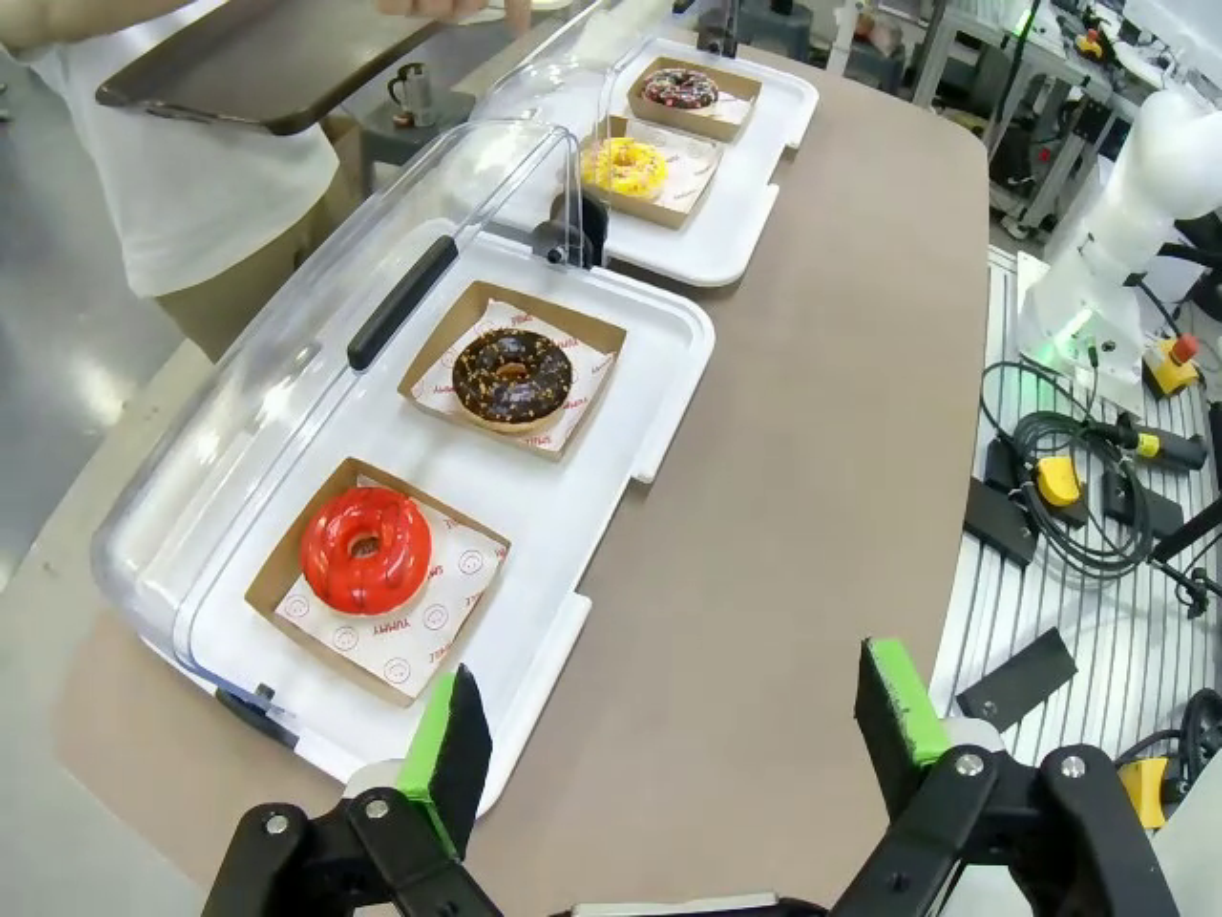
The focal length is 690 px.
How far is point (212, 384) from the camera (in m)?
0.346
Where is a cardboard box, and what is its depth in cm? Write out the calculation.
Pixel: (596, 333)
Edge pixels: (431, 334), (599, 398)
Size in pixels = sqrt((599 - 431)^2 + (398 - 334)^2) = 180 px
Actual size ≈ 14.7 cm
Distance = focal length * actual size / size in pixels = 690 * 14.7 / 180 = 56.4 cm
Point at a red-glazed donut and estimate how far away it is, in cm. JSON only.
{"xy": [367, 545], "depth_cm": 46.0}
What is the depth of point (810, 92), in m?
0.791
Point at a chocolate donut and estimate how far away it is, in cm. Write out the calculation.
Pixel: (510, 373)
Edge pixels: (453, 381), (571, 381)
Size in pixels = 571 - 453 = 118 px
Actual size ≈ 9.1 cm
Distance = focal length * actual size / size in pixels = 690 * 9.1 / 118 = 53.2 cm
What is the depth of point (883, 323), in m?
0.624
